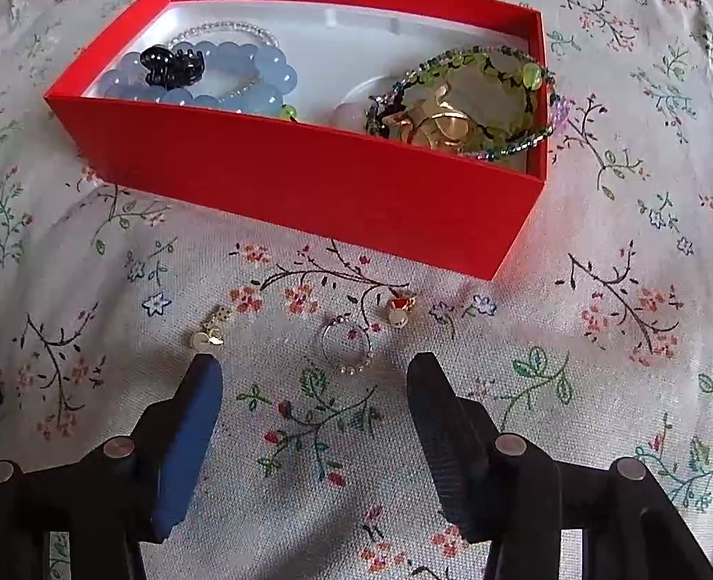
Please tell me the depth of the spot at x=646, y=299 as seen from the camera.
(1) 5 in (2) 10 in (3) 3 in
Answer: 1
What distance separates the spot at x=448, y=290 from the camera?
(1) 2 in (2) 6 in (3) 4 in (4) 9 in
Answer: 2
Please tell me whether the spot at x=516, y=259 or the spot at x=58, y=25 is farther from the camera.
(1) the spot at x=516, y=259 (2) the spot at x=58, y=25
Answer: 2
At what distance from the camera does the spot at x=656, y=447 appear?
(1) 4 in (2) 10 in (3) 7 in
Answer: 1
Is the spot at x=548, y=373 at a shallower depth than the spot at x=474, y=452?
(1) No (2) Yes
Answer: 1
